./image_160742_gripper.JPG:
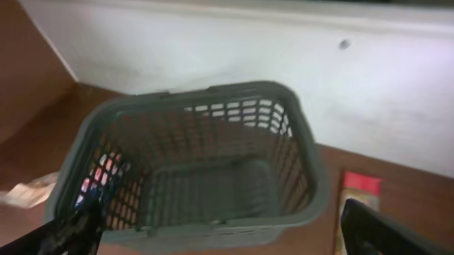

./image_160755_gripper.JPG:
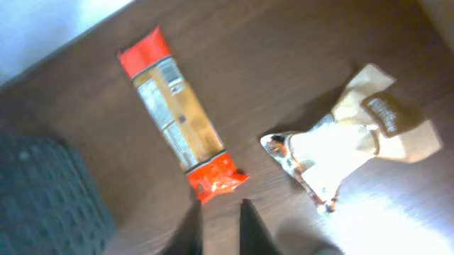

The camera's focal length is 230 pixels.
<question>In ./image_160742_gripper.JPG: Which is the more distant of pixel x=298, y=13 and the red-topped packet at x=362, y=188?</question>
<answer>the red-topped packet at x=362, y=188</answer>
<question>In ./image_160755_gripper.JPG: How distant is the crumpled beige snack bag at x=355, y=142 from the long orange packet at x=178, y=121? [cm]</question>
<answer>approx. 27.1 cm</answer>
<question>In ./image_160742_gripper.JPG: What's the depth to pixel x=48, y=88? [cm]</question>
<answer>approx. 95.4 cm</answer>
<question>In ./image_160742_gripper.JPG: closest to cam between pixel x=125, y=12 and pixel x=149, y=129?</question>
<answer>pixel x=149, y=129</answer>
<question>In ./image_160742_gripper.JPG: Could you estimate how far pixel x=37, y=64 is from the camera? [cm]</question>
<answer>approx. 89.9 cm</answer>
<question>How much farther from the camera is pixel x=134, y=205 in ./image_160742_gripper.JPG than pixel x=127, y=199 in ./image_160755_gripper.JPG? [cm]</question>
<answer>16.5 cm</answer>
